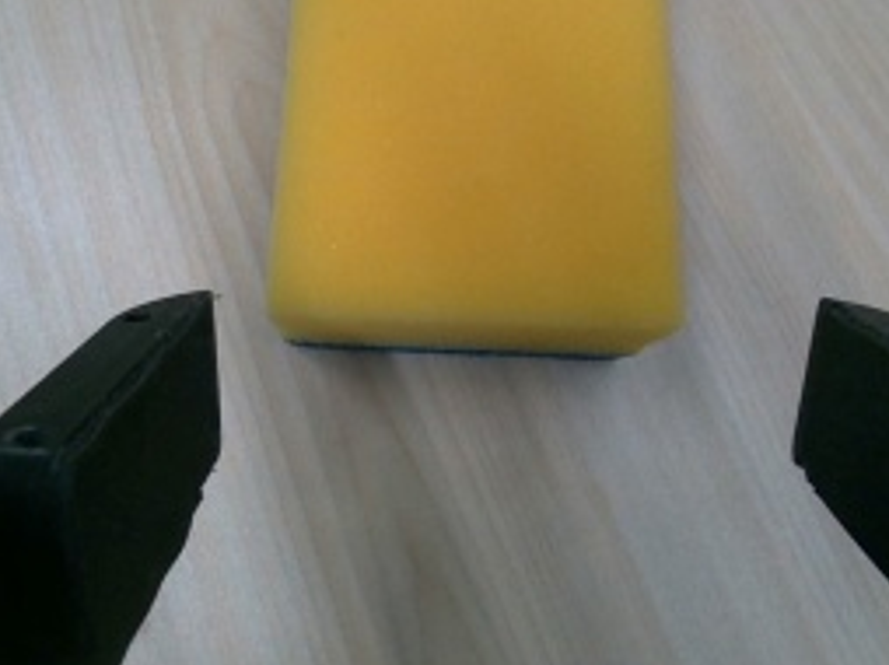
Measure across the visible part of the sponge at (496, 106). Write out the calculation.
Real span ≈ 6.8 cm
Opposite edges: (285, 106), (670, 106)
Span in pixels = 670 - 285 = 385 px
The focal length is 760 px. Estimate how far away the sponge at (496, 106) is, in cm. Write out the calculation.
Depth = focal length · real span / span in pixels = 760 · 6.8 / 385 = 13.4 cm
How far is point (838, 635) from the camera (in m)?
0.150
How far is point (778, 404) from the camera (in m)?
0.160
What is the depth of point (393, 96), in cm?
13.2
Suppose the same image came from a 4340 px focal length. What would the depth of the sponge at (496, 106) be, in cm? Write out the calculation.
Depth = focal length · real span / span in pixels = 4340 · 6.8 / 385 = 76.7 cm
